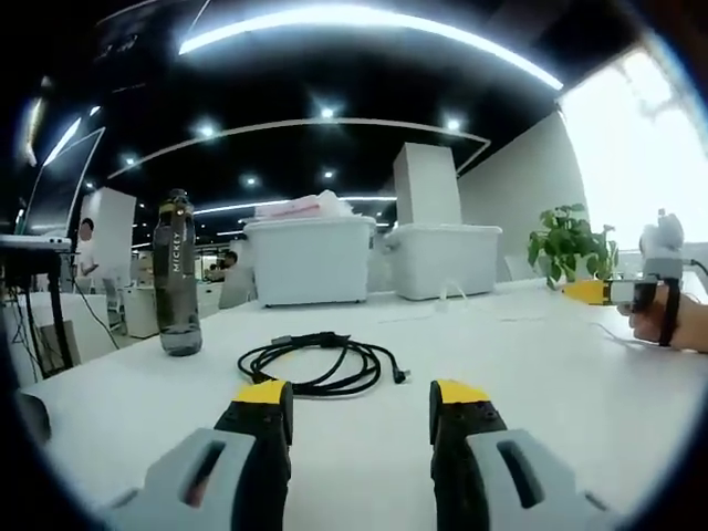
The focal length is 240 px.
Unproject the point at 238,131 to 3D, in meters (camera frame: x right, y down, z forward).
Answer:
(-1.606, -1.798, 2.331)

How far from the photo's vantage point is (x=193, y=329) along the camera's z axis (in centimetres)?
26.9

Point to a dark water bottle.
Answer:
[178, 274]

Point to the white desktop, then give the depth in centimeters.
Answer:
(531, 364), 18.5 centimeters

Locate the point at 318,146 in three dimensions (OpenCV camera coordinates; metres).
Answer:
(-0.716, -2.000, 3.384)

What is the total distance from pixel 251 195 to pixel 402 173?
3.429 meters

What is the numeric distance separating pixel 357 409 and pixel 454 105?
324.7 centimetres

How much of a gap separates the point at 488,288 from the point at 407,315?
1.446 feet

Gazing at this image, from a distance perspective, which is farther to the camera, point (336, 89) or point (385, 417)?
point (336, 89)

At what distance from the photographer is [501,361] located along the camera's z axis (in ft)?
0.705

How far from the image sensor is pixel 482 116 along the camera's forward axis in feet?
7.667

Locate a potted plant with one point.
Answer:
(569, 246)

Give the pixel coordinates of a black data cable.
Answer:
(319, 364)

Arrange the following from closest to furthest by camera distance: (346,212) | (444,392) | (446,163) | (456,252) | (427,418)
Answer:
(444,392)
(427,418)
(456,252)
(346,212)
(446,163)

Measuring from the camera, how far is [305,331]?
0.428 metres

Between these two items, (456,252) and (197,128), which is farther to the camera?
(197,128)

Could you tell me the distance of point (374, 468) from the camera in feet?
0.311

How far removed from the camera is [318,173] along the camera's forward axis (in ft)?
13.855

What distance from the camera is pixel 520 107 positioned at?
1.894 meters

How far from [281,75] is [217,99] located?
34.85 inches

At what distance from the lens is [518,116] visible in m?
2.081
